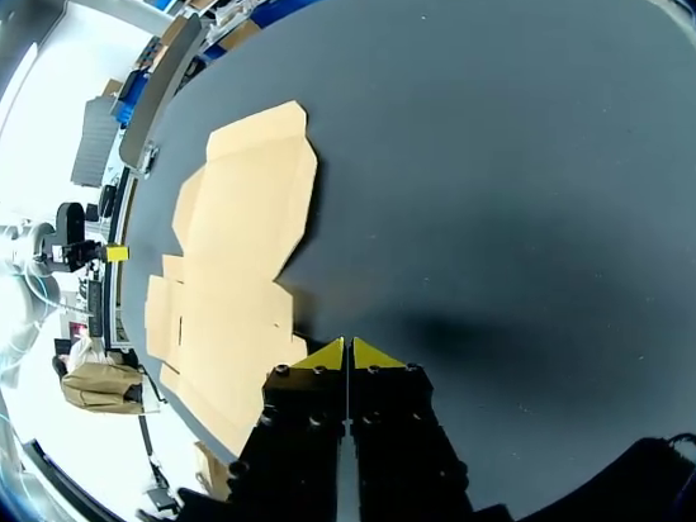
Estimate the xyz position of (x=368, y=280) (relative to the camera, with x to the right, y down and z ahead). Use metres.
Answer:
(0.014, 0.013, 0.182)

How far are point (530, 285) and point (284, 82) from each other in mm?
322

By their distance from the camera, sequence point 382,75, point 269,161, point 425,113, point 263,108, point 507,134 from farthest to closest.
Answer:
point 263,108 → point 269,161 → point 382,75 → point 425,113 → point 507,134

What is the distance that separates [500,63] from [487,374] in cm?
22.4

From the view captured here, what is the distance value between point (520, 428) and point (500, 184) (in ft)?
0.511

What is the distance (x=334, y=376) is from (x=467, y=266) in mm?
108

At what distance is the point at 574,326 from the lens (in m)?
0.109

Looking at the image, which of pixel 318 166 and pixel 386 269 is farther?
pixel 318 166

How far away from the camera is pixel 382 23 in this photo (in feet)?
0.662

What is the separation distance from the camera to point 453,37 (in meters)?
0.161

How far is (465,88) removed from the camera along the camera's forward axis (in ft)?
0.509

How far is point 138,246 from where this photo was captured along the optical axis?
48.0 cm

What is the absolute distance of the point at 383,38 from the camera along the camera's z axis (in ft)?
0.650

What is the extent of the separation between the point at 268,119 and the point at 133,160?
1.719 metres

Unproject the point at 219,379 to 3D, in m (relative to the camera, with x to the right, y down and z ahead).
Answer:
(-0.147, 0.138, 0.262)

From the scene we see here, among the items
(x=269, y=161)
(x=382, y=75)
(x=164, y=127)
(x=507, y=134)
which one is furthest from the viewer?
(x=164, y=127)

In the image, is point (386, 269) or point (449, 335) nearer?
point (449, 335)

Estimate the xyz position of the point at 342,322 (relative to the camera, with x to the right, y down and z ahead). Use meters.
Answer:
(-0.004, 0.044, 0.188)

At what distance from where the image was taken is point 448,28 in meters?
0.163

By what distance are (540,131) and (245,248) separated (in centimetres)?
27.2

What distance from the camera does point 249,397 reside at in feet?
0.767

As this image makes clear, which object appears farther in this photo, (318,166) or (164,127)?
(164,127)

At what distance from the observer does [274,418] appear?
65 millimetres
